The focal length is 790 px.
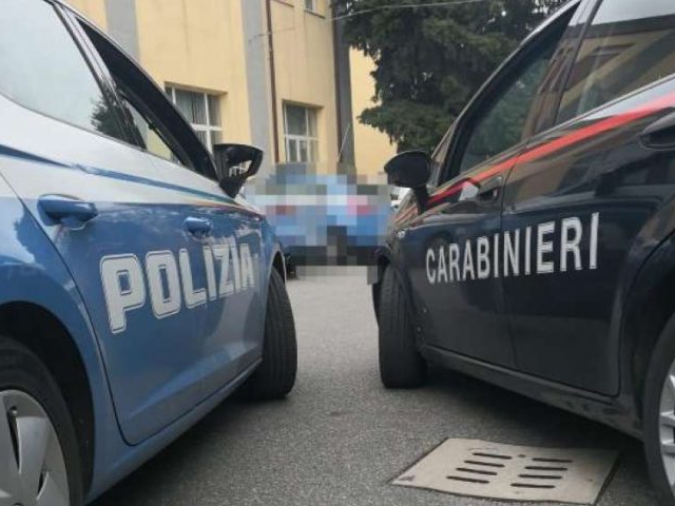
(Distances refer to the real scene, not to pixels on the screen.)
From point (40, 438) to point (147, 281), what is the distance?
0.72 m

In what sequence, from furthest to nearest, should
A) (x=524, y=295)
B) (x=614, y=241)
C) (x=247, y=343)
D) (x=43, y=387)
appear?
(x=247, y=343)
(x=524, y=295)
(x=614, y=241)
(x=43, y=387)

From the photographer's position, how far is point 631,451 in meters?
3.21

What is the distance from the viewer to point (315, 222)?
33.4 ft

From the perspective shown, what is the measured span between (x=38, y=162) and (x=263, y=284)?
6.56ft

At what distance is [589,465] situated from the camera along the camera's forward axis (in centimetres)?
308

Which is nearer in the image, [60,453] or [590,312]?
[60,453]

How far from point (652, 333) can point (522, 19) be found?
18677 millimetres

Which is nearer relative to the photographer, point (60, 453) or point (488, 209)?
point (60, 453)

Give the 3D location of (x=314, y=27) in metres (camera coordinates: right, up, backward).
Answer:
(-0.60, 5.98, -20.98)

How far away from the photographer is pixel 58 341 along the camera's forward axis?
2.02 meters

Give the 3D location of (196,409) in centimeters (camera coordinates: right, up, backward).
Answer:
(-52, -58, -291)

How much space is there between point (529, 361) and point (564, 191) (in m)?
0.71

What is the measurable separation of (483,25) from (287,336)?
17180 mm

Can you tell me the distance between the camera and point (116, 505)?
291cm

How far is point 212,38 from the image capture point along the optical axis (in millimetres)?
17027

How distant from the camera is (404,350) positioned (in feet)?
14.1

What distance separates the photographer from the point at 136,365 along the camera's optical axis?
2381mm

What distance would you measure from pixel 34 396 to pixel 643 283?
1668 millimetres

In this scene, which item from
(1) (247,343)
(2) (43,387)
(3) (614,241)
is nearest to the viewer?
(2) (43,387)

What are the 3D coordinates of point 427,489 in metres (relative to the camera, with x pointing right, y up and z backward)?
(0.33, -0.88, -2.94)

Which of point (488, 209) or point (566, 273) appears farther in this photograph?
point (488, 209)

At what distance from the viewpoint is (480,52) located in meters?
19.3
